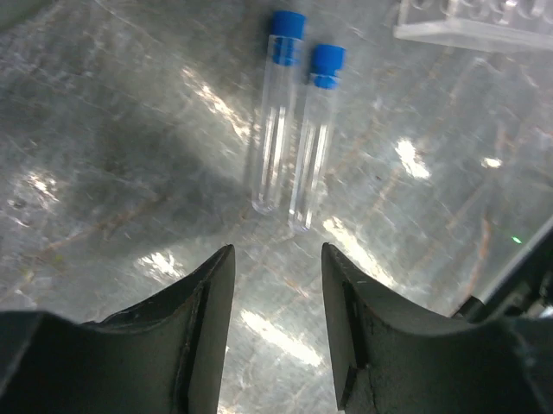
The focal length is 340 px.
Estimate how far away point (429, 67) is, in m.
0.178
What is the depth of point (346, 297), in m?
0.089
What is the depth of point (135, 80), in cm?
12.4
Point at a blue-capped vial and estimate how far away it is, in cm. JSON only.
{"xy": [281, 81], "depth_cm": 14.7}
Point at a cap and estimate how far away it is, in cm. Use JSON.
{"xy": [289, 23], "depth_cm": 12.9}
